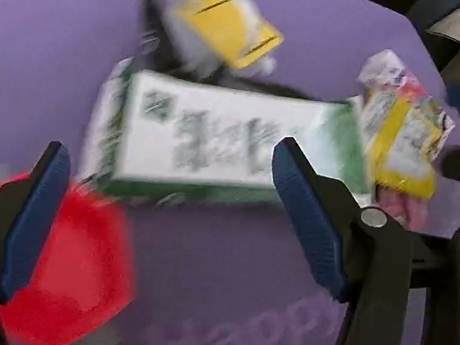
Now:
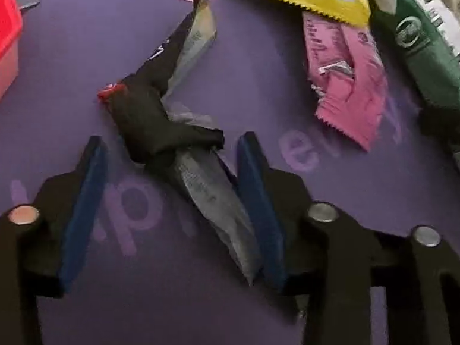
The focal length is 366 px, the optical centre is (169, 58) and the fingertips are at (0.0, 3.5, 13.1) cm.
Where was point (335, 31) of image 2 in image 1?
[401, 201]
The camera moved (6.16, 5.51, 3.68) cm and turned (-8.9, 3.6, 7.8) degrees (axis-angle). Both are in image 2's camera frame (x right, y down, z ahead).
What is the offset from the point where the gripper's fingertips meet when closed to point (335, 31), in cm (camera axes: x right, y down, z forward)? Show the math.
Same point in image 1: (401, 201)
Lens distortion: too large to triangulate
Depth ≈ 15.9 cm
Right of the camera ≈ 7.8 cm
Down from the camera ≈ -1.2 cm
From the fingertips = (right, down, depth) - fingertips = (7.8, -1.2, 15.9) - (0.0, 3.5, 13.1) = (7.8, -4.7, 2.8) cm
Would the fingertips close on that exact spot? no
